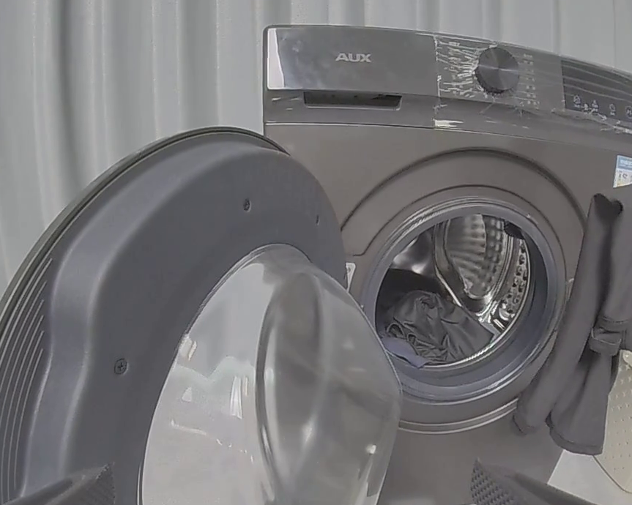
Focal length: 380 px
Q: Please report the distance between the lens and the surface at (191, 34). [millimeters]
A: 877 mm.
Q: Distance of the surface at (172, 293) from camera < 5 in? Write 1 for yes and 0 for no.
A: 0
